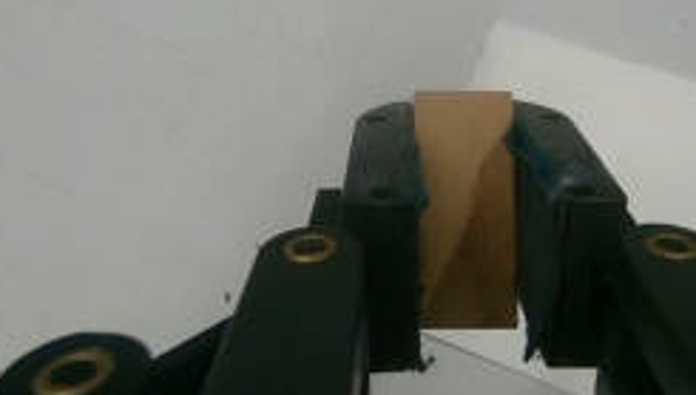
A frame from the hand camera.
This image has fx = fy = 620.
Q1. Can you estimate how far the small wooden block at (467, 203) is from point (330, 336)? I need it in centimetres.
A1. around 4.6 cm

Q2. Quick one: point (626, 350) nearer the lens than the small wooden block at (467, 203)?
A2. yes

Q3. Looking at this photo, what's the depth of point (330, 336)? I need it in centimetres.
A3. around 6.4 cm

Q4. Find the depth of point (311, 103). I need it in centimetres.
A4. around 21.2 cm

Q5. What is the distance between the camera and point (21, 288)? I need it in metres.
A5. around 0.215 m

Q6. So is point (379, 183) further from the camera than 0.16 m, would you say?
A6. no

